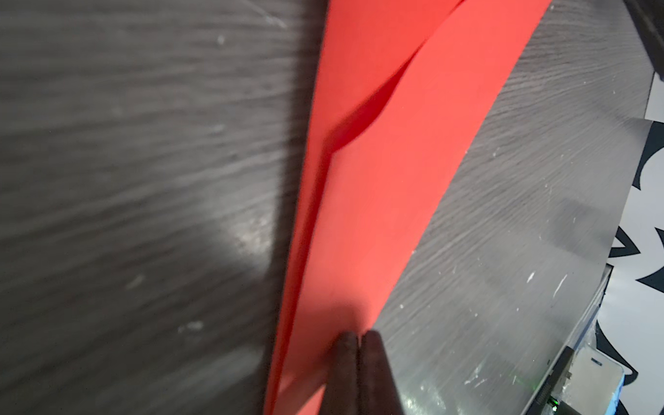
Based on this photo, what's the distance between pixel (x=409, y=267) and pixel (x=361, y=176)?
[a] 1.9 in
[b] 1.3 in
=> a
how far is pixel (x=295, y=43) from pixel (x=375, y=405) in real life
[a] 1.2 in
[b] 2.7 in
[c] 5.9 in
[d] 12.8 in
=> b
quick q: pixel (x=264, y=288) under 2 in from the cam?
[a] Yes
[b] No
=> b
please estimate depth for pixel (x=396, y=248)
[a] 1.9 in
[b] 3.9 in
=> b
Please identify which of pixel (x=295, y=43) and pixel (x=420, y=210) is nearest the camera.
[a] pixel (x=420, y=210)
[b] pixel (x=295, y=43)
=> b
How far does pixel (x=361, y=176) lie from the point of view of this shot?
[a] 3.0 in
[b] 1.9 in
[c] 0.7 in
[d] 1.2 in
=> a
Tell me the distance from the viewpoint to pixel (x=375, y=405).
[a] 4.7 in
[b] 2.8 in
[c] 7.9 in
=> b
